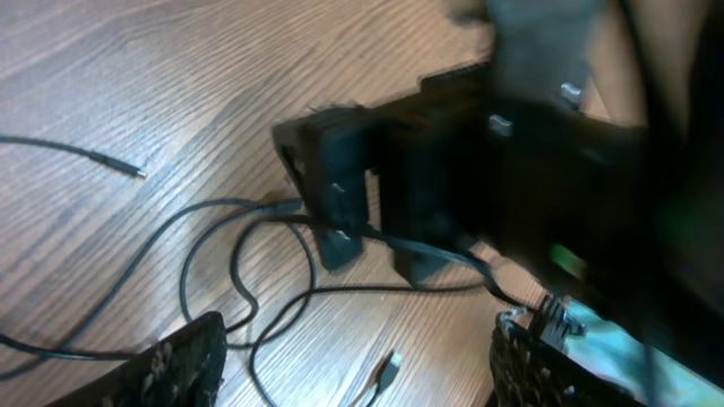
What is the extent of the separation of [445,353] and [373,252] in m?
0.166

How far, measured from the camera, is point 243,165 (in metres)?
0.346

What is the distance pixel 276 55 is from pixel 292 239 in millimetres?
186

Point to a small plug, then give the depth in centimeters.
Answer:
(388,367), 40.7 centimeters

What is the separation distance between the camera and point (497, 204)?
11.9cm

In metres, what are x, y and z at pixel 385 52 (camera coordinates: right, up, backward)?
(0.027, 0.184, -0.444)

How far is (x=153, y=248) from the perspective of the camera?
0.302 metres

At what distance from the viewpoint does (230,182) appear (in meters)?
0.338

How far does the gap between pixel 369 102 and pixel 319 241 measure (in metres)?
0.315

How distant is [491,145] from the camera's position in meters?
0.118

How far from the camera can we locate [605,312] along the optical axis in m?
0.101

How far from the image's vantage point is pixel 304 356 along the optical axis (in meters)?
0.363

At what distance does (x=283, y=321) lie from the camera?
0.355 m

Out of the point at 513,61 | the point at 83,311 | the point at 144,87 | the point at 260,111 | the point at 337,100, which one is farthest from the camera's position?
the point at 337,100

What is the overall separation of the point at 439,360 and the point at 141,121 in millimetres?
410

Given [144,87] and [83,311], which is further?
[144,87]

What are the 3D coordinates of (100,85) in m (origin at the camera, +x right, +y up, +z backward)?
(-0.210, 0.095, -0.291)

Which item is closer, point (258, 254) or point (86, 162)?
point (86, 162)
